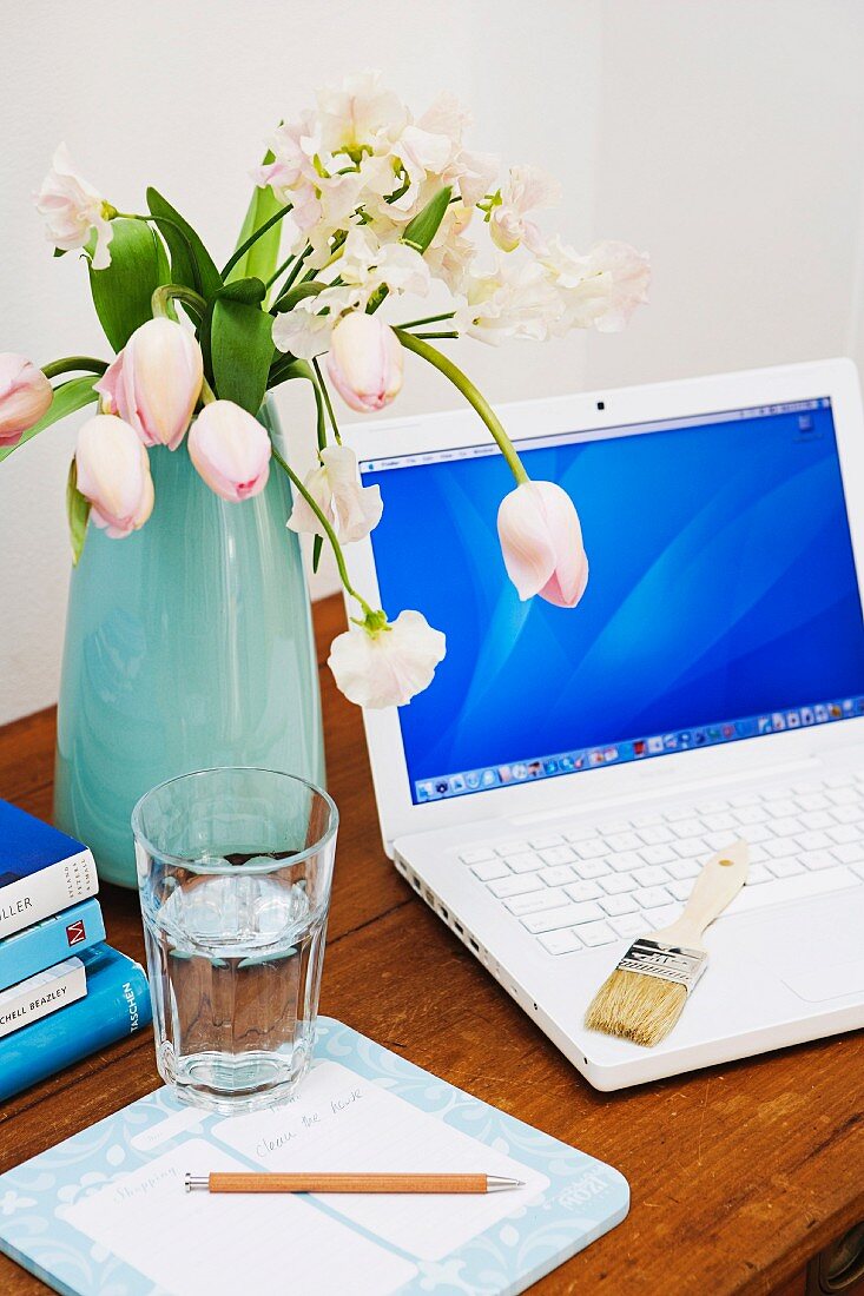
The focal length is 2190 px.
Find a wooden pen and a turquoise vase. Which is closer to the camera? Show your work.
Wooden pen: at (349, 1183), depth ≈ 94.4 cm
Turquoise vase: at (183, 653), depth ≈ 109.3 cm
Comparison: 94.4 < 109.3
Closer: wooden pen
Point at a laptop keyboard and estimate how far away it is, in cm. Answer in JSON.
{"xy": [668, 860], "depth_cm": 116.4}
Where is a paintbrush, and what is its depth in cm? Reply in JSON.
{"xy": [668, 959], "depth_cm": 106.6}
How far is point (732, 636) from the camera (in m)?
1.26
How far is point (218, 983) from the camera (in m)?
1.00
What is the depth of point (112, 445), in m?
0.92
